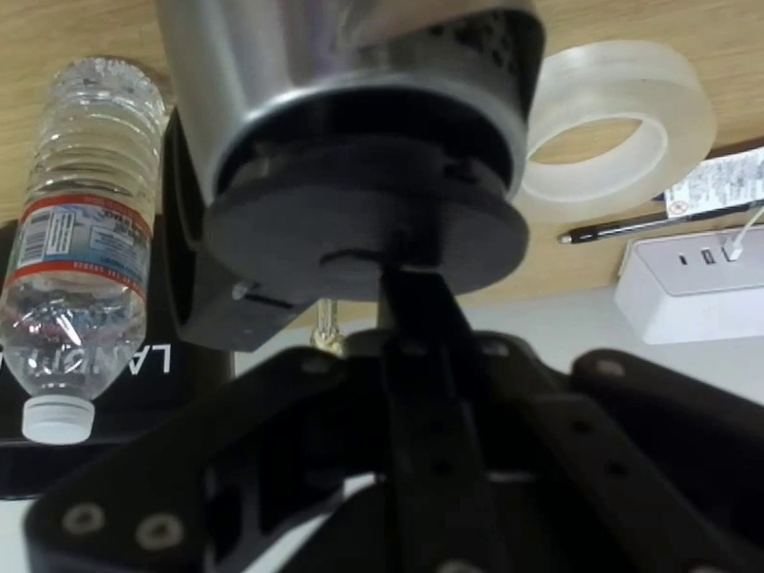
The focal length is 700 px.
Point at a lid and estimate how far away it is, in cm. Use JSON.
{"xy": [58, 414], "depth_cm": 29.0}
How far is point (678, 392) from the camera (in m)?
0.113
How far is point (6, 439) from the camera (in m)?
0.394
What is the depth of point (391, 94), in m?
0.151
